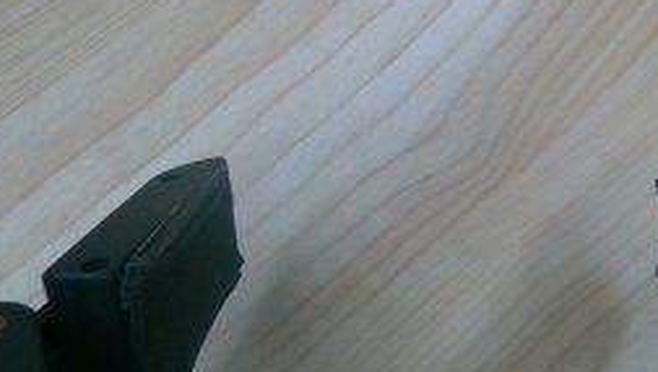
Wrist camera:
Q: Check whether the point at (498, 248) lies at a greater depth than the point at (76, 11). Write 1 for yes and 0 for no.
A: 0
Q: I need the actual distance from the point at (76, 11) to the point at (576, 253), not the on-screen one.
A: My estimate is 5.0 inches.
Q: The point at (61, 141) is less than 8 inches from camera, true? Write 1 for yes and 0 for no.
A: 1
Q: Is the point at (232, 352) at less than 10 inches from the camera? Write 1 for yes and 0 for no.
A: 1
